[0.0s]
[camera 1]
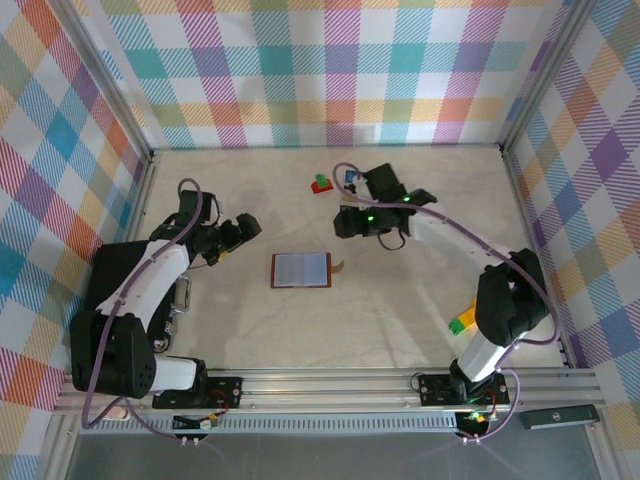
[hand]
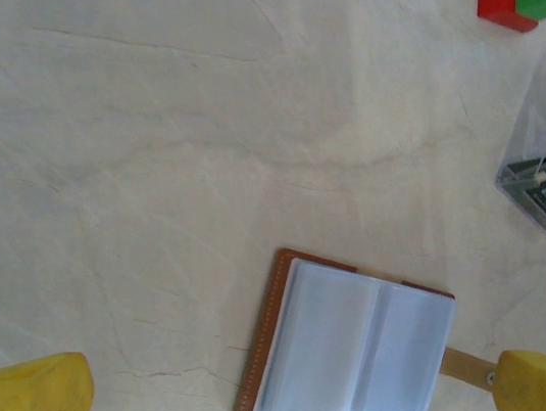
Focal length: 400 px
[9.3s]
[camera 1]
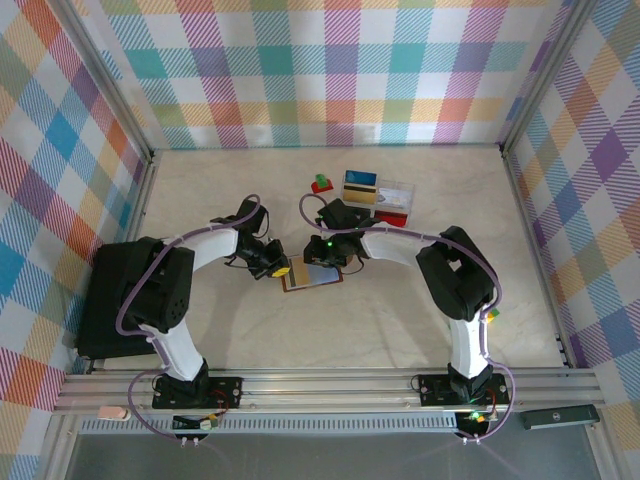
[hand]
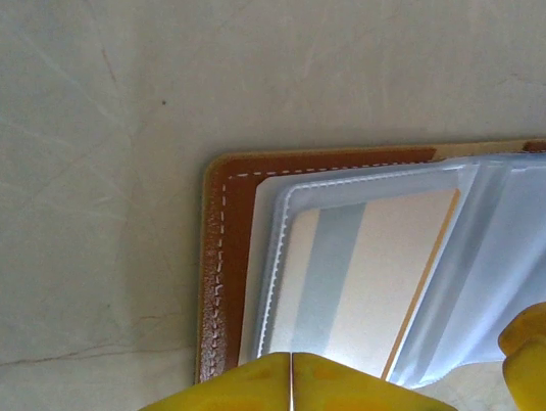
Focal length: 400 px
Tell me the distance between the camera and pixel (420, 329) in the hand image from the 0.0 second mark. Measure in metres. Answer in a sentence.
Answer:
I'd estimate 0.274 meters.
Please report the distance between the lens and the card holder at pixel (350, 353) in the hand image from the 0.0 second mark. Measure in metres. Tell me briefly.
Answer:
About 0.247 meters.
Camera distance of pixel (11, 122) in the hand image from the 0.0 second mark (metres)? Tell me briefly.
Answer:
Depth: 0.168 meters.
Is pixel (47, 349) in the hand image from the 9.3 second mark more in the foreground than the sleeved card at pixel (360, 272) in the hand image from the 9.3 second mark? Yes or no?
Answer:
yes
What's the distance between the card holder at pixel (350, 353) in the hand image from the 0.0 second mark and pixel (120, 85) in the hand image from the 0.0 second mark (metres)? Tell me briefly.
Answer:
Best guess: 0.198 meters.
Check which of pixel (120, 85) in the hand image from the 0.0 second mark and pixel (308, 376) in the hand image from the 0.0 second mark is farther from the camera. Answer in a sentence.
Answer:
Pixel (308, 376) in the hand image from the 0.0 second mark lies farther out.
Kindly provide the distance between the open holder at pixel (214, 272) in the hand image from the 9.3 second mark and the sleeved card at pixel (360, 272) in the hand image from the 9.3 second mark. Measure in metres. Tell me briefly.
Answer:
Around 0.038 meters.
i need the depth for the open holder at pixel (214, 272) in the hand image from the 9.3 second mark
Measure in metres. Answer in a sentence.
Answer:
It's about 0.082 meters away.
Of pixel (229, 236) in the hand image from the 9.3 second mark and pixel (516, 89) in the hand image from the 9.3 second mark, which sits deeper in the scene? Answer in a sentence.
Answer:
My answer is pixel (516, 89) in the hand image from the 9.3 second mark.
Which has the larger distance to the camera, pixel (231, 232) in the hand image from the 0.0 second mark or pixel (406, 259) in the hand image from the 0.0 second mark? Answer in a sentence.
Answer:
My answer is pixel (406, 259) in the hand image from the 0.0 second mark.
